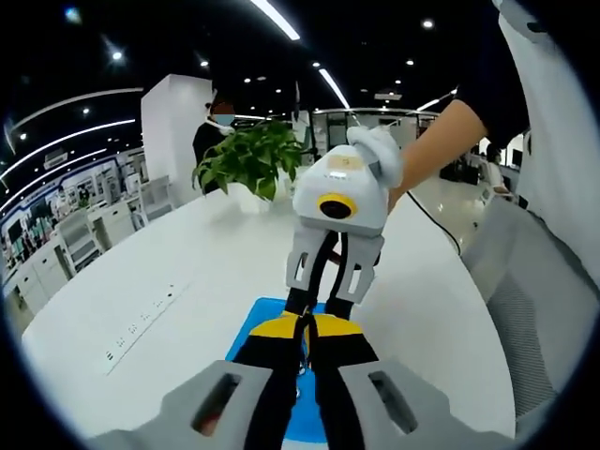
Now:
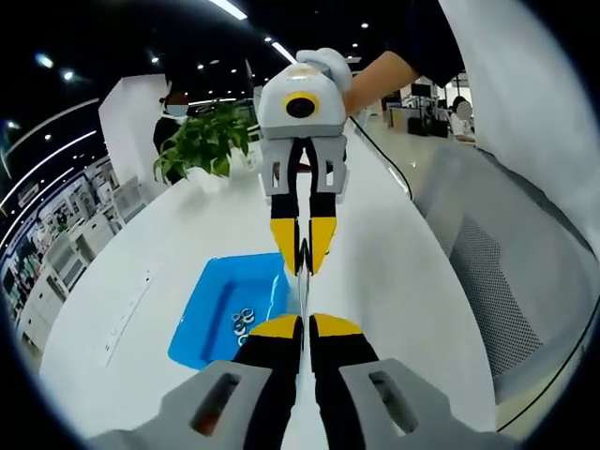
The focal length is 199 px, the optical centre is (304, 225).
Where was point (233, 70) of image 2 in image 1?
[278, 90]
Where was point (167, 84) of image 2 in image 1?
[212, 91]
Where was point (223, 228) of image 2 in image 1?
[264, 256]
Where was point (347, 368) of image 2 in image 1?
on the gripper
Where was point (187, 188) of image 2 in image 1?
[222, 202]
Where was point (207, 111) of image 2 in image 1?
[259, 127]
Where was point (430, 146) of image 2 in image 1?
[461, 193]
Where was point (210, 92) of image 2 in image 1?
[252, 108]
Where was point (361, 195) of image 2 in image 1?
[411, 245]
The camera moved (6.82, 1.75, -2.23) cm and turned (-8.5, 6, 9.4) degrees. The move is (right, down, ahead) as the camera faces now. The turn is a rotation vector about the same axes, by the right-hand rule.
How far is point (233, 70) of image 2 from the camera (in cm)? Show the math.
In image 1: (278, 90)
Lens distortion: too large to triangulate
Depth by eye ≈ 343.6 cm
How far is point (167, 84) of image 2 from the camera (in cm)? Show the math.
In image 1: (212, 91)
Lens distortion: too large to triangulate
Depth by eye ≈ 223.9 cm
